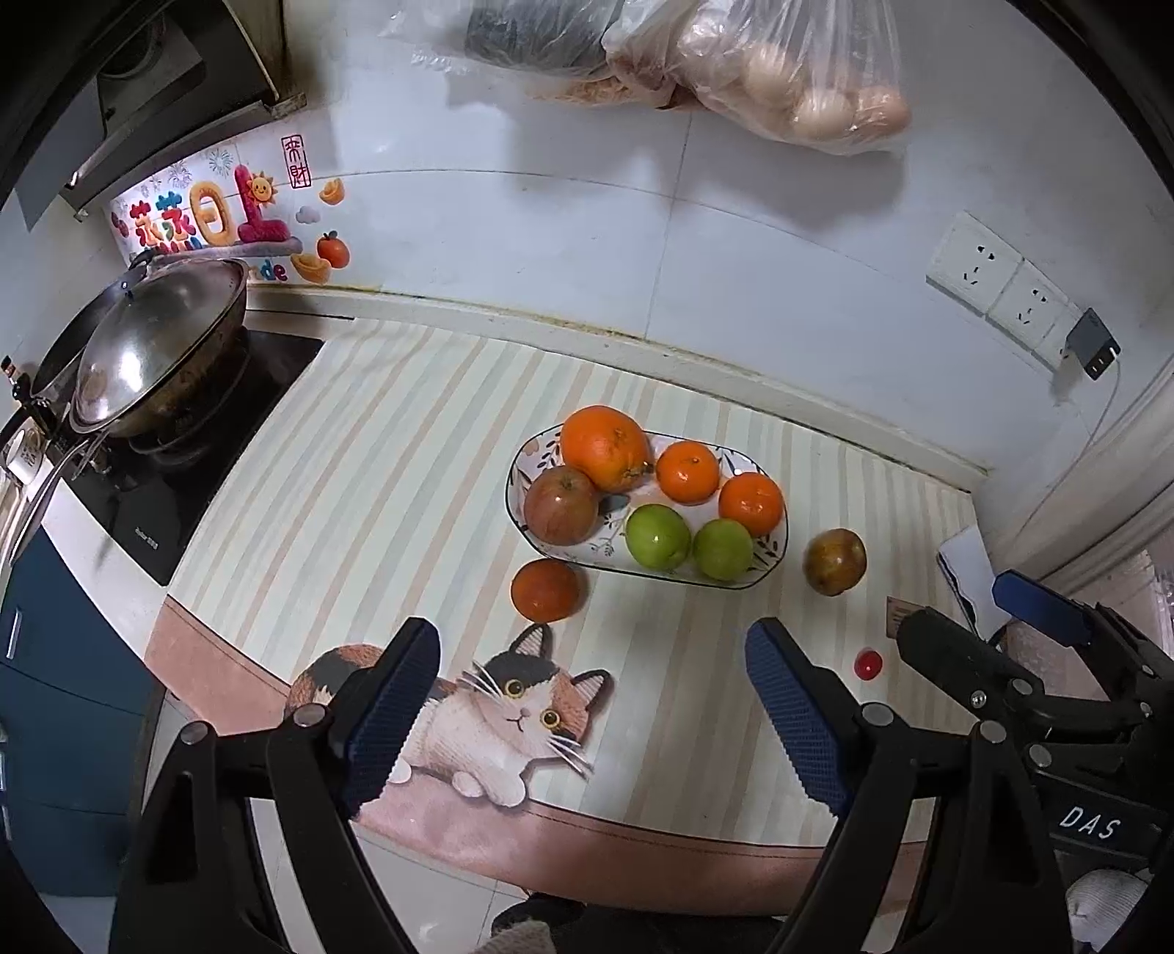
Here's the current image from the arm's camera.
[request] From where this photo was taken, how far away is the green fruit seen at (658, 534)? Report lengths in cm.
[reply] 36.6 cm.
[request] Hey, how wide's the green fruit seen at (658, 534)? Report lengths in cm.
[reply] 5.5 cm.
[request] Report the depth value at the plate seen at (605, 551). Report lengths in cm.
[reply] 40.3 cm.
